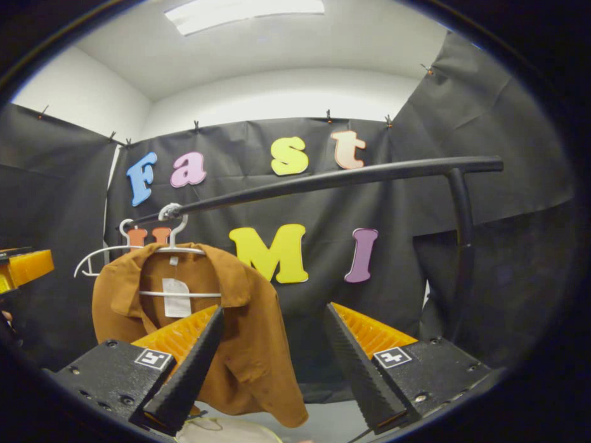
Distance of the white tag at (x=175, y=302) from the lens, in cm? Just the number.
30.3
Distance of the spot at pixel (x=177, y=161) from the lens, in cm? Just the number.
96.6
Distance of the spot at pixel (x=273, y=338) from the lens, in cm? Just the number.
32.6
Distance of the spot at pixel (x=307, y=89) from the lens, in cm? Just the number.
146.4
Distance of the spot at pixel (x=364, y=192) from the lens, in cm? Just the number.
98.0
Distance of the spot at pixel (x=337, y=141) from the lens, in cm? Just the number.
106.7
